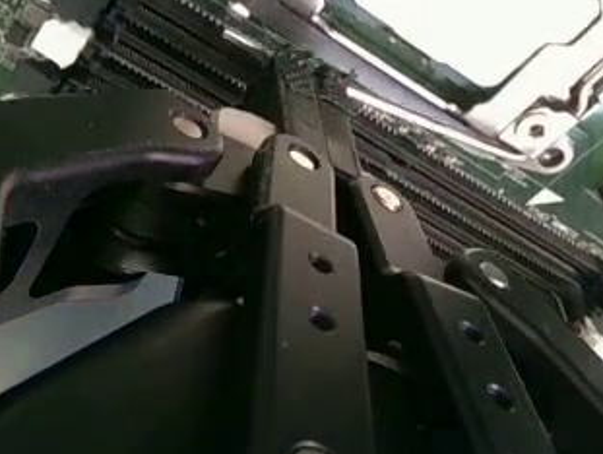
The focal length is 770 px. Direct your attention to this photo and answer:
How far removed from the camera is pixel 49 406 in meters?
0.066

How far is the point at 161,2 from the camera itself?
148 mm

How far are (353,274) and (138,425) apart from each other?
0.036 m

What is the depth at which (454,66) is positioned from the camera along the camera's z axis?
0.154m

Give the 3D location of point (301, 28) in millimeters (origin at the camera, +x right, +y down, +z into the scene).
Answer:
(0, -41, 154)

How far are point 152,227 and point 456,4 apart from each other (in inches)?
2.98

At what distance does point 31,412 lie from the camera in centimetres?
6.5

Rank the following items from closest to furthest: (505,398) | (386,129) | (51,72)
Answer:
1. (505,398)
2. (51,72)
3. (386,129)

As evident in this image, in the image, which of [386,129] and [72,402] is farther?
[386,129]

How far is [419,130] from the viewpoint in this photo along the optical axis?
17.4 cm

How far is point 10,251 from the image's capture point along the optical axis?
0.091 m

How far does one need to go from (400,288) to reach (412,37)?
65mm

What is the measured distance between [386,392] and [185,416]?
0.027 metres

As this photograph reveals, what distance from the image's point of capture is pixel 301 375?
0.075 metres

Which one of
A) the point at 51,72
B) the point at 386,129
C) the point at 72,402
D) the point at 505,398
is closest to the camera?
the point at 72,402

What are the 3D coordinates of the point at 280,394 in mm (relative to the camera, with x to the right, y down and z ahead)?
(-2, 15, 71)

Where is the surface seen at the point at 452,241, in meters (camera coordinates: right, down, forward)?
(0.036, 0.003, 0.192)

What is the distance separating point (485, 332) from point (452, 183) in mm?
84

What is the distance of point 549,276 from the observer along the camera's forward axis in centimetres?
20.1

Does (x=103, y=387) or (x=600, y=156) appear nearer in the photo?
(x=103, y=387)

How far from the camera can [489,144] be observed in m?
0.174

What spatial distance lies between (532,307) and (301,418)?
5.8 centimetres
